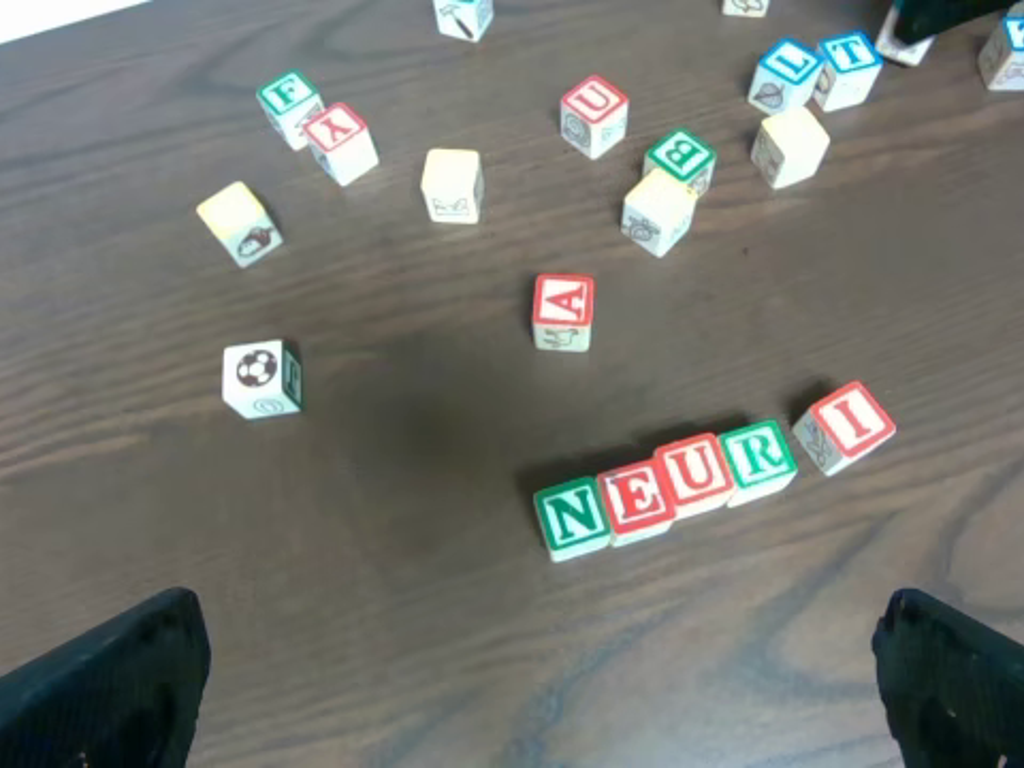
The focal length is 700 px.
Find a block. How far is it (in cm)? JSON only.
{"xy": [564, 310], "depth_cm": 35.6}
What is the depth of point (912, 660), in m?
0.08
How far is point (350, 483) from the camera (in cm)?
35.6
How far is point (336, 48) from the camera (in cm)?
48.0
